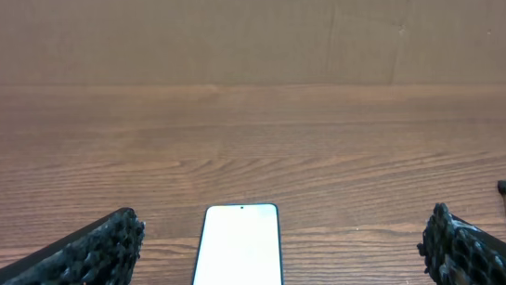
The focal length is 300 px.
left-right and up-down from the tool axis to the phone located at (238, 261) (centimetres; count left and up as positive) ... (+4.3, -15.6)
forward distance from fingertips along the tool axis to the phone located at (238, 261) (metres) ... 0.110
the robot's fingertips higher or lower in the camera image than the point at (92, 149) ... lower
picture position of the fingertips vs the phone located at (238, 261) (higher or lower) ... higher
